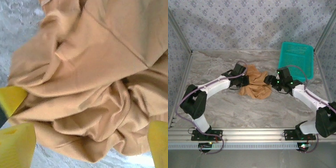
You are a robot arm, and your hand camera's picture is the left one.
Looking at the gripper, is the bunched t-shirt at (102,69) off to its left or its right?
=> right
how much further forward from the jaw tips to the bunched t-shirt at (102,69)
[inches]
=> 3.1
